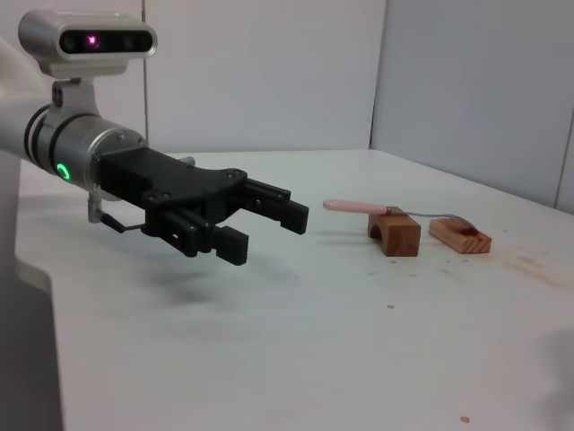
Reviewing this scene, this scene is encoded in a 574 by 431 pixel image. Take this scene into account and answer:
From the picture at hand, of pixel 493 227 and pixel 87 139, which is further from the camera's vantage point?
pixel 493 227

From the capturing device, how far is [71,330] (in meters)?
0.33

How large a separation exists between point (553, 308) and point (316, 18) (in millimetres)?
647

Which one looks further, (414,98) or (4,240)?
(414,98)

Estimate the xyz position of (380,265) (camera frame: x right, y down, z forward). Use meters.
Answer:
(0.075, 0.042, 0.464)

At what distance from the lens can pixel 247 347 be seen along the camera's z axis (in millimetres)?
325

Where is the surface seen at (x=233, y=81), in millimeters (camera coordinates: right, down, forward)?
(-96, -218, 876)

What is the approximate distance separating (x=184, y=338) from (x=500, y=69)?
2.021 ft

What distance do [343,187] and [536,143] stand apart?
257mm

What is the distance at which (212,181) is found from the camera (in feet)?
1.24

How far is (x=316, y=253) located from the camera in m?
0.48

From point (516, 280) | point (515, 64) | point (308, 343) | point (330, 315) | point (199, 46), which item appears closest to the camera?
point (308, 343)

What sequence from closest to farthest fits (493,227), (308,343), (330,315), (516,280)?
(308,343) < (330,315) < (516,280) < (493,227)

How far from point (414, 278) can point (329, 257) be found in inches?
2.98

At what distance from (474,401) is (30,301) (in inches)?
28.74

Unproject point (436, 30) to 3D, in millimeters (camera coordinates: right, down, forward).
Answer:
(222, -288, 849)

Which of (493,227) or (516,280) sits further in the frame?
(493,227)

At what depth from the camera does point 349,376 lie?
30.2cm

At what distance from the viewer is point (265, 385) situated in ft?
0.95

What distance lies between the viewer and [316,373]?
0.992 feet

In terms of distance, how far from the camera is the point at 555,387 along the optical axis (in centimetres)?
30.6

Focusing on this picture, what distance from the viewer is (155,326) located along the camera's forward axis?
0.34 m

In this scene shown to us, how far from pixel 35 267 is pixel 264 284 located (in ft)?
0.57
